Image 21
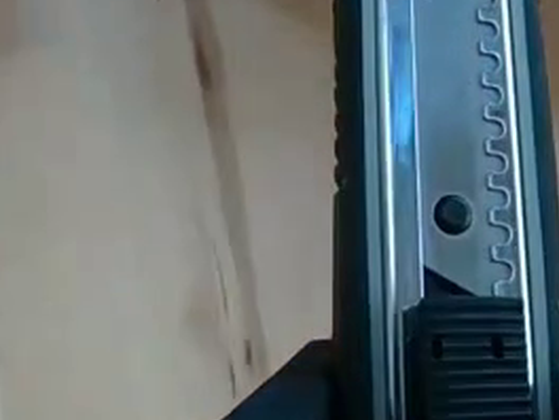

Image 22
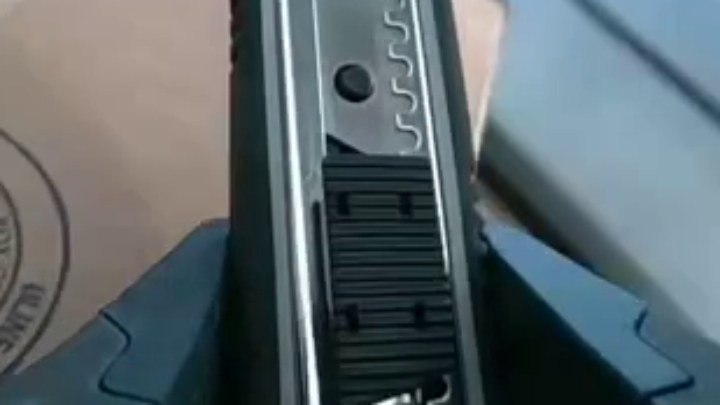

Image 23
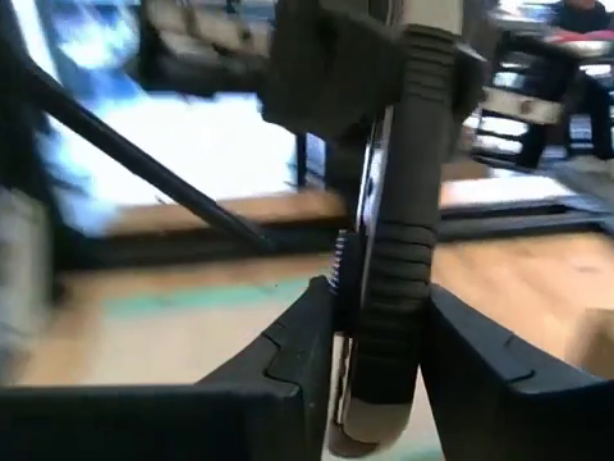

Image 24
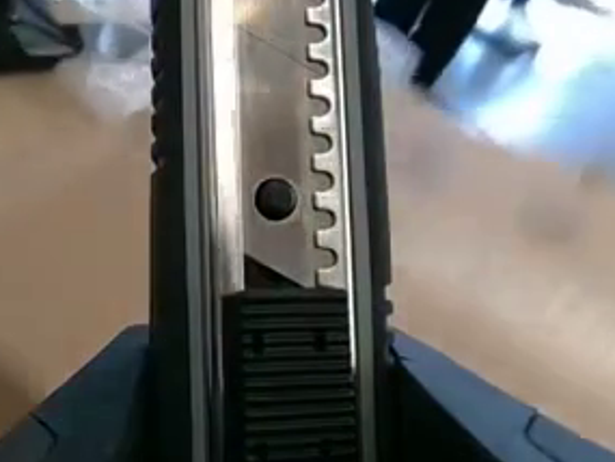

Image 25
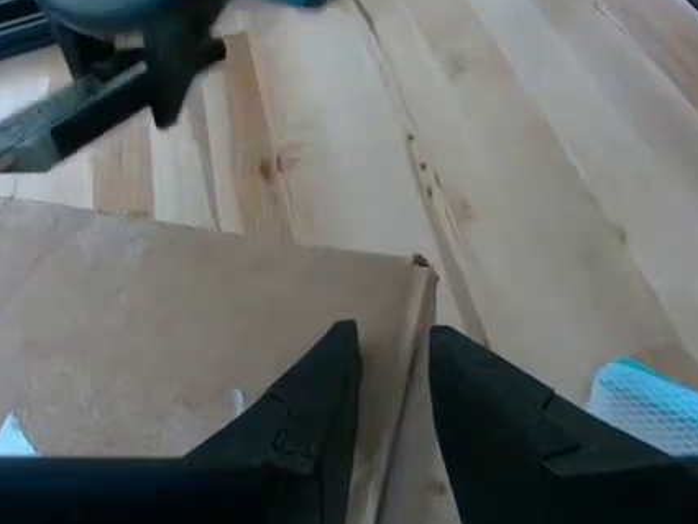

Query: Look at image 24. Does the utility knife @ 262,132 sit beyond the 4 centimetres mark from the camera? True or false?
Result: true
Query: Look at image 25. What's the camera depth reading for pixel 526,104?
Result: 35.2 centimetres from the camera.
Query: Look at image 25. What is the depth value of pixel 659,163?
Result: It's roughly 31.4 centimetres from the lens.
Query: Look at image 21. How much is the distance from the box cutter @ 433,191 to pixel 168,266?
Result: My estimate is 18.2 centimetres.
